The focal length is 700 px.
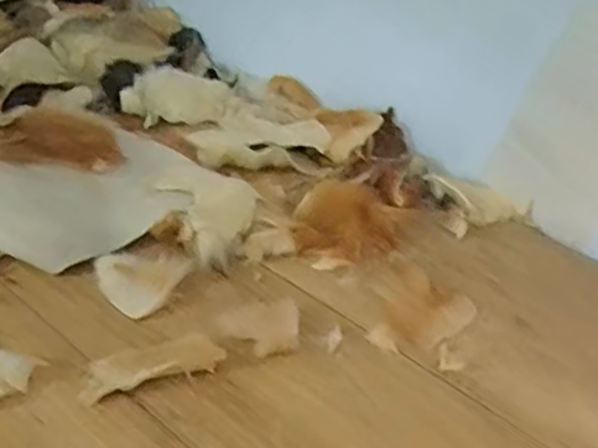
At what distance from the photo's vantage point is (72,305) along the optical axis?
0.705 metres

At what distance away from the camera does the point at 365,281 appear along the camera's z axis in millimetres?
764

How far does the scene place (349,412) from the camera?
0.612 m

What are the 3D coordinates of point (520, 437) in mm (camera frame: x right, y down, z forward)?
(195, 188, 609)

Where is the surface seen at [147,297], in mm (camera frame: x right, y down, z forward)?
(-152, 74, 711)

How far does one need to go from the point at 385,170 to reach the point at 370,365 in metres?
0.326

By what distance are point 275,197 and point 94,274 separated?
237mm

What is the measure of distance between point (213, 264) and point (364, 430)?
0.807ft

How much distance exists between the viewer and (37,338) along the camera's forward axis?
658 millimetres

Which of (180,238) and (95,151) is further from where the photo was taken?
(95,151)

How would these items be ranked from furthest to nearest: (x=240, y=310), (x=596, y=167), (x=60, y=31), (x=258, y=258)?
(x=60, y=31), (x=596, y=167), (x=258, y=258), (x=240, y=310)

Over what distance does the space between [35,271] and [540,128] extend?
0.620 metres

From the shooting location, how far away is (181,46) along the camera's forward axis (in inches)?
48.40

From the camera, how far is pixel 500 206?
92.2cm

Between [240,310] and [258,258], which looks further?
[258,258]

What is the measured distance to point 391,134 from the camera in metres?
1.014

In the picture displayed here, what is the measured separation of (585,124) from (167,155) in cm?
52.5

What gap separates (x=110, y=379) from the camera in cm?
62.2

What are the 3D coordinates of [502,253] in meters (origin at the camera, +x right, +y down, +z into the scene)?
(0.250, 0.036, 0.854)

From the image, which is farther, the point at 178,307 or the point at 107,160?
the point at 107,160

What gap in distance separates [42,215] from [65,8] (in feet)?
1.810

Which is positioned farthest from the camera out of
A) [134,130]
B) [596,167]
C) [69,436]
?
[134,130]

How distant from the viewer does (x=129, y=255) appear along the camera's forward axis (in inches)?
29.71
